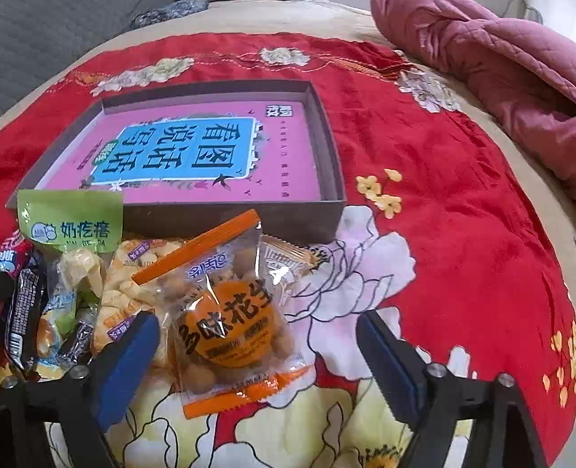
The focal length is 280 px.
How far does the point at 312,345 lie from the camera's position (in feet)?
0.46

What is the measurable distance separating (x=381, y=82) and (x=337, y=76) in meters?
0.08

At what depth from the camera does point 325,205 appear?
6.64 inches

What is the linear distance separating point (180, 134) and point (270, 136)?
98 mm

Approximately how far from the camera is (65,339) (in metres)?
0.12

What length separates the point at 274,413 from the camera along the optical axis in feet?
0.37

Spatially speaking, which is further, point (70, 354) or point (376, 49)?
point (376, 49)

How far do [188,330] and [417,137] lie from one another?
0.31 m

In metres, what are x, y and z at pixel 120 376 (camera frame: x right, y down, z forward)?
(-0.050, 0.044, 0.065)

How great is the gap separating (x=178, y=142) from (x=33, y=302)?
204mm

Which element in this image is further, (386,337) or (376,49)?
(376,49)

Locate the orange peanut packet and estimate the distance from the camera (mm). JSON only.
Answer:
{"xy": [233, 319], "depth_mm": 114}

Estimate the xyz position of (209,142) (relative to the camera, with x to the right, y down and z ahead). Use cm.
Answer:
(-7.7, -9.2, 25.7)

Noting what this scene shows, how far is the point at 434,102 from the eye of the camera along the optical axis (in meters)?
0.39

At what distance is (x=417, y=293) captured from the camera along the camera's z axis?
0.16 metres

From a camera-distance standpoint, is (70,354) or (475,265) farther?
(475,265)

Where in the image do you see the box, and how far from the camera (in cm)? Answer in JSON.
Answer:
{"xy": [332, 162], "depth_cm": 20.8}

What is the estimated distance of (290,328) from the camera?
0.441 ft

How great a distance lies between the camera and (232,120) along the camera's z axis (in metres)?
0.29
